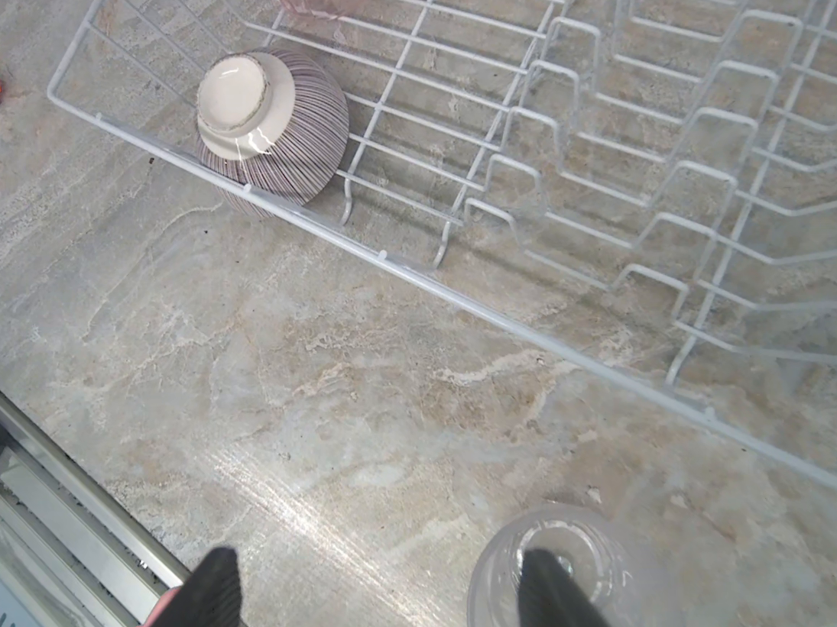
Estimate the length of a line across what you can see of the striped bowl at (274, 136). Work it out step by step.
True span ≈ 9.6 cm
Opposite edges: (197, 94), (346, 144)
Span in pixels = √((346 − 197)² + (144 − 94)²) = 157 px
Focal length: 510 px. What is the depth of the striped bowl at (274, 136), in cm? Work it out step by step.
Depth = focal length × true span ÷ span in pixels = 510 × 9.6 ÷ 157 = 31.2 cm
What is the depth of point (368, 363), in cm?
34.3
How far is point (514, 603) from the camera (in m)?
0.274
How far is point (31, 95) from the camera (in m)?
0.487
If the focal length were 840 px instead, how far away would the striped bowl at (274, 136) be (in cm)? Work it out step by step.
Depth = focal length × true span ÷ span in pixels = 840 × 9.6 ÷ 157 = 51.4 cm
